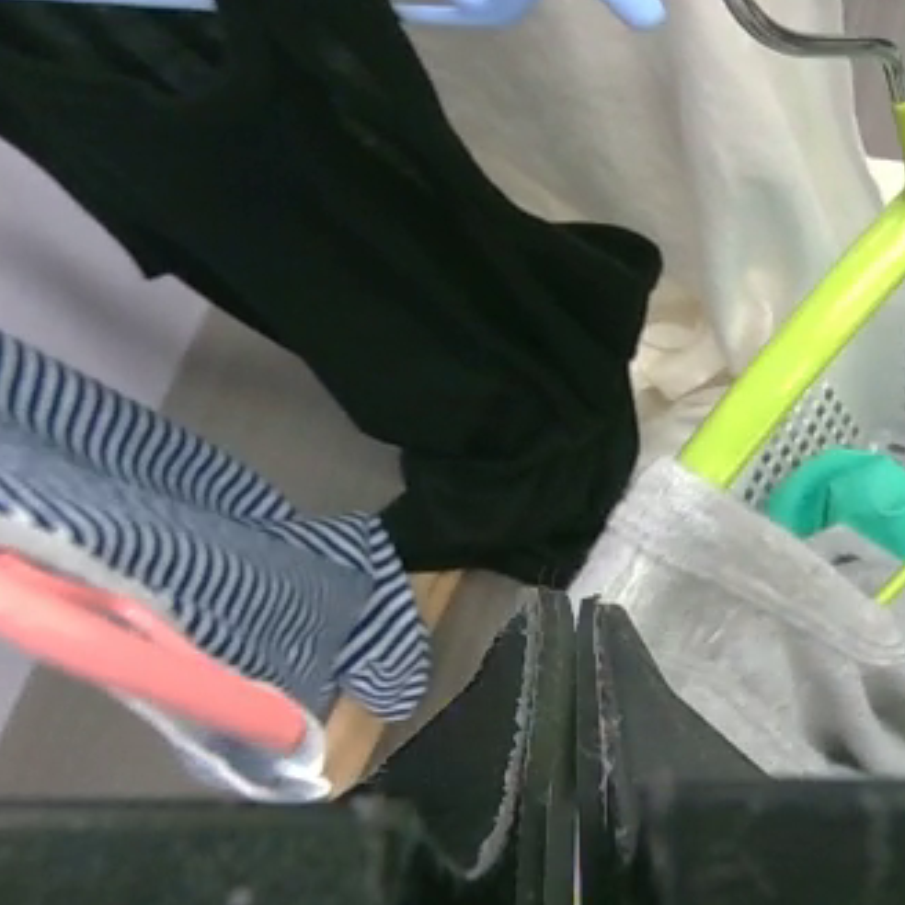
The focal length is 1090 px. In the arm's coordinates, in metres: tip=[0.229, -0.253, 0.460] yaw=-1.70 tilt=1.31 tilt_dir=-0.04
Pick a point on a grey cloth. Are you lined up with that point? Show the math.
Grey cloth: at (823, 682)
Where the gripper would land if it went straight down: (872, 860)
Offset right in the picture ~ 0.022 m, after correcting for the viewing angle (in raw pixels, the point is left of the landing spot)
Offset up in the picture ~ 0.013 m
Picture right, in the arm's axes = (cos(yaw), sin(yaw)) = (cos(-1.70), sin(-1.70)) = (-0.129, -0.992)
Picture up, in the arm's axes = (-sin(yaw), cos(yaw)) = (0.992, -0.129)
Move = offset right * picture right + offset up * picture up = 0.022 * (-0.129, -0.992) + 0.013 * (0.992, -0.129) = (0.010, -0.024) m
Goal = tip + move = (0.229, -0.253) + (0.010, -0.024) = (0.239, -0.277) m
Distance to move = sqrt(0.010**2 + (-0.024)**2) = 0.026 m
Lined up (within 0.02 m)? 0.026 >= 0.02, so no
